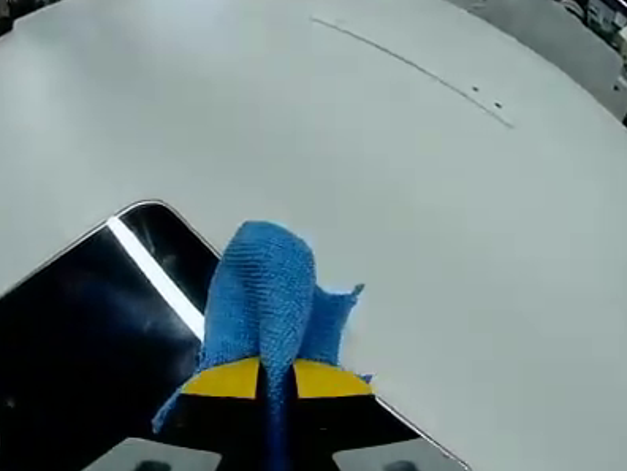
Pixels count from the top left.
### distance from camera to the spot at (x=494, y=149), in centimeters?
26.9 centimeters

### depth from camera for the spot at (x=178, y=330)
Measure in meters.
0.126 meters

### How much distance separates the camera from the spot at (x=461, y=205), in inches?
8.4 inches

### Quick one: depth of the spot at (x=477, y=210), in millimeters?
213 millimeters

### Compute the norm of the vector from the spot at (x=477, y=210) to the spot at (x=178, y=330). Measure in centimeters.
19.9 centimeters

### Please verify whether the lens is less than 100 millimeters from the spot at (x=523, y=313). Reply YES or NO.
NO

